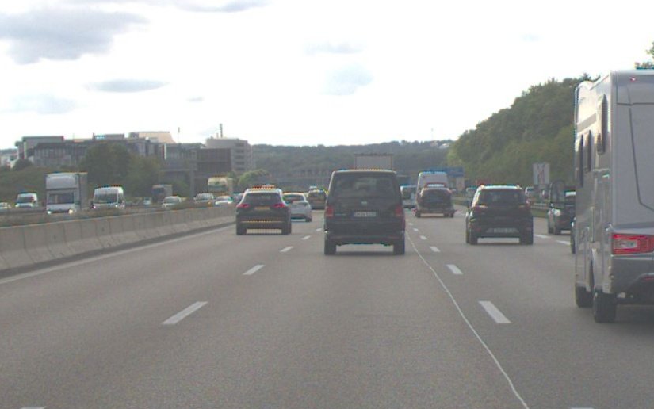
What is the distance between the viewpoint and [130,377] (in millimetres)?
21155

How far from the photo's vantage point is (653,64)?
89.3ft

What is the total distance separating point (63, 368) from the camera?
22.3m

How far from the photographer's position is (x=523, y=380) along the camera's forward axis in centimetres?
2086

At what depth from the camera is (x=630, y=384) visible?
20344mm

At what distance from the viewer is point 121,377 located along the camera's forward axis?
21.2 meters

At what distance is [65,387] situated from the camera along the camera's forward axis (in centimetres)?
2017

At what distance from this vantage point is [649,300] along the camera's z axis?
28.7m

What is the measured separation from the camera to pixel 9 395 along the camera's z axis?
63.5ft
